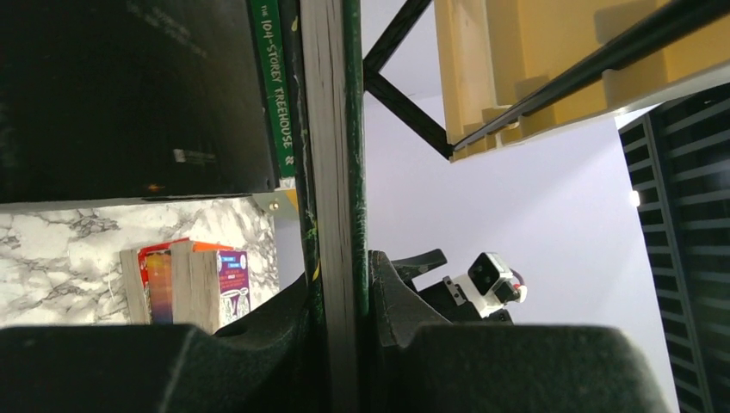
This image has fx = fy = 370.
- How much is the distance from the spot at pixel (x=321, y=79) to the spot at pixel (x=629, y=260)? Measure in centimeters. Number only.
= 107.3
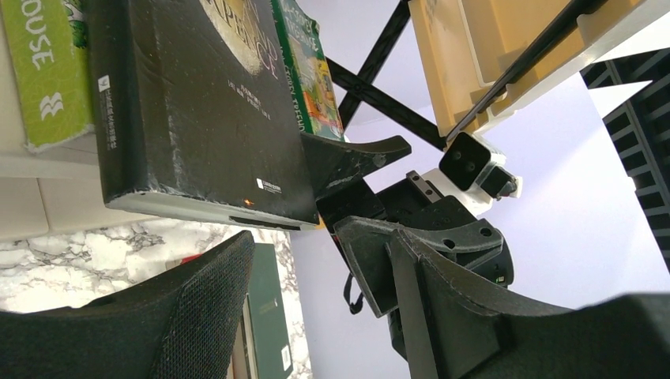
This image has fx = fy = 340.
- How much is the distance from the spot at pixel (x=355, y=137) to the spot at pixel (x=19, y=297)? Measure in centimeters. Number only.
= 92.7
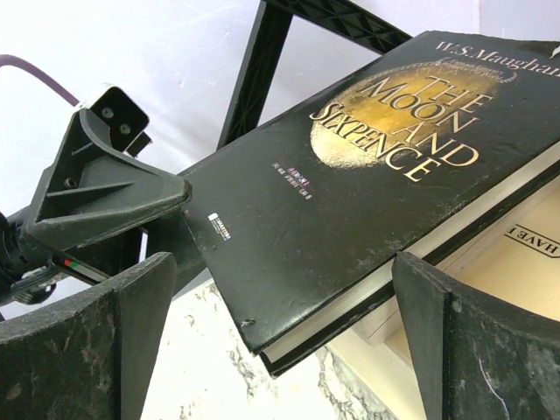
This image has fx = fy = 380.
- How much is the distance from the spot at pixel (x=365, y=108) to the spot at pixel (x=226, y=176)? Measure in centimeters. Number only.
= 8.9
